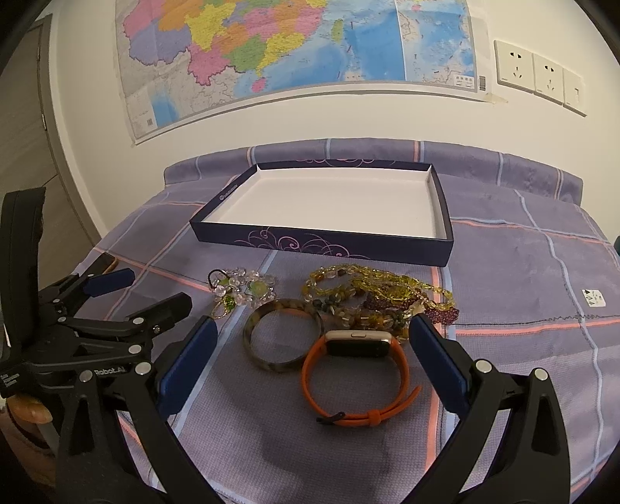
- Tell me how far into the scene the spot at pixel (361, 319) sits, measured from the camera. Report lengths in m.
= 0.158
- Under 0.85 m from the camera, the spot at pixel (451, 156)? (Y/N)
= Y.
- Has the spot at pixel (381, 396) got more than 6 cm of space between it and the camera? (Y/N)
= Y.
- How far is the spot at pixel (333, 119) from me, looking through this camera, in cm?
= 40.2
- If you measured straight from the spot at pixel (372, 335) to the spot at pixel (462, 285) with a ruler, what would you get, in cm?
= 10.6
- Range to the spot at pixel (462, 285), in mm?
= 179
